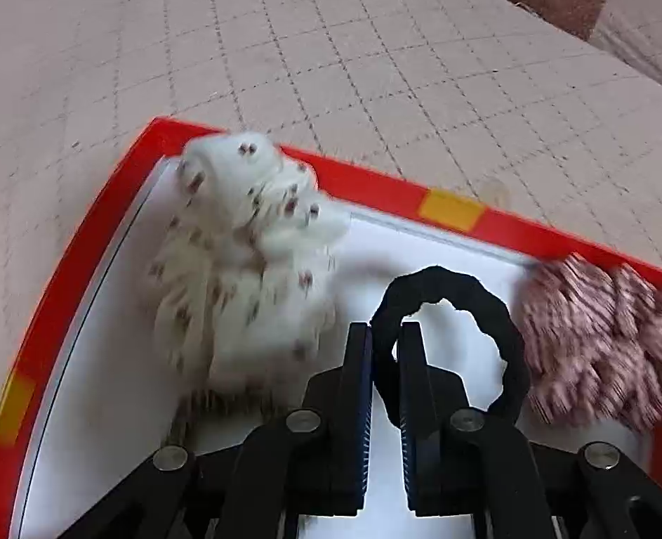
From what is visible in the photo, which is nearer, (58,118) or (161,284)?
(161,284)

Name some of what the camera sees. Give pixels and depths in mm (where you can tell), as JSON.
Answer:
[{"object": "white dotted scrunchie", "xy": [242, 275], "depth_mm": 140}, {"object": "black hair tie", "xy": [481, 317]}, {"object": "red-rimmed white tray", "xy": [453, 208], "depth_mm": 171}, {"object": "pink striped scrunchie", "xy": [607, 348], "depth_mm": 140}]

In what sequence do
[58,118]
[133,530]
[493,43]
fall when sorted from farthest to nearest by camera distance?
1. [493,43]
2. [58,118]
3. [133,530]

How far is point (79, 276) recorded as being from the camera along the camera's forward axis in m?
0.15

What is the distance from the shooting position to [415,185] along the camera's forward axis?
167 mm

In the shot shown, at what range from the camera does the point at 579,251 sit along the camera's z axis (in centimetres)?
16.8

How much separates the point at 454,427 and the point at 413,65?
0.23 m

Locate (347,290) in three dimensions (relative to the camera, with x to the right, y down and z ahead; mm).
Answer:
(7, 8, 171)

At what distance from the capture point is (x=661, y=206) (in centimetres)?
22.1

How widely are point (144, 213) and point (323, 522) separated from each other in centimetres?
14.2

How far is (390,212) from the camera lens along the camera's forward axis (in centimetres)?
18.2

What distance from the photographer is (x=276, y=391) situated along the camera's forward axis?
141mm

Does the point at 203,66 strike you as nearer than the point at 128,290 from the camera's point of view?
No

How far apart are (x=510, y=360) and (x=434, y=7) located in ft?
0.89

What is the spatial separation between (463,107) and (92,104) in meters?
0.22

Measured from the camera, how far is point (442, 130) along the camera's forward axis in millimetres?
224

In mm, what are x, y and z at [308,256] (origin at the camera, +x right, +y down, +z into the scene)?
(-8, -4, 147)

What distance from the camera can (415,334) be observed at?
4.40 inches
